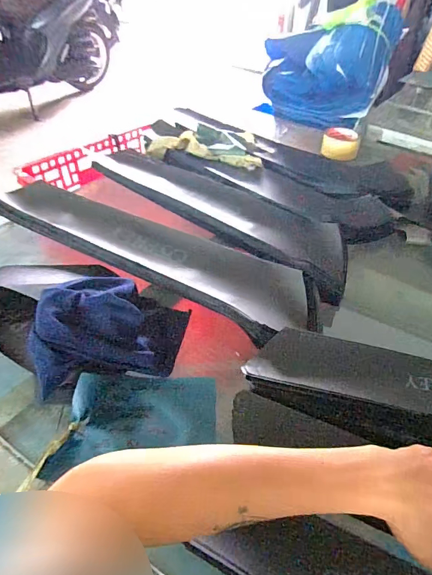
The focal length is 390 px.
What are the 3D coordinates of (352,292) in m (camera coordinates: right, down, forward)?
(0.230, 0.009, 0.637)

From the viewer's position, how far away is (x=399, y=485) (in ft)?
0.953

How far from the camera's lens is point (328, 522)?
34.6 cm

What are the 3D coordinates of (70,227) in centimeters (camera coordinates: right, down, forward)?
(-24.5, -9.8, 70.0)

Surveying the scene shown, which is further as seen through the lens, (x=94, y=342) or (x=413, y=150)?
(x=413, y=150)

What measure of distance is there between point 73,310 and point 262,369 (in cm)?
24.4

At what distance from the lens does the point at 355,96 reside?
1.111 metres

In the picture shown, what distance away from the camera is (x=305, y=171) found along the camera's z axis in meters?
0.868

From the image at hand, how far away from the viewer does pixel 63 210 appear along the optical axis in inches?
28.51

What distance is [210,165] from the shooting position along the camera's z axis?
0.880m

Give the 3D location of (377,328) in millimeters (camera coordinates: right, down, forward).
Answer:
(257, 65, 593)

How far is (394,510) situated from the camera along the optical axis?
287 mm

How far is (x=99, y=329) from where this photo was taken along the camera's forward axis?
0.498 m

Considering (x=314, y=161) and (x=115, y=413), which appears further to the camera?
(x=314, y=161)

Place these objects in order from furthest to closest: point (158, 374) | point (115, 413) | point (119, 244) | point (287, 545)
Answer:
point (119, 244)
point (158, 374)
point (115, 413)
point (287, 545)

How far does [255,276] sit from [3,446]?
391 mm

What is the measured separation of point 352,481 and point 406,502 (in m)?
0.046

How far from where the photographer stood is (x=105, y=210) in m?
0.710

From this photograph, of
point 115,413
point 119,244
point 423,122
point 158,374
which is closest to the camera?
point 115,413

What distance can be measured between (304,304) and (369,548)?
0.311 meters

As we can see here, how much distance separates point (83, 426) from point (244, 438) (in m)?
0.185

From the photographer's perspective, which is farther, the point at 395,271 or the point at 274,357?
the point at 395,271

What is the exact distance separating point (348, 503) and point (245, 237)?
1.568 feet
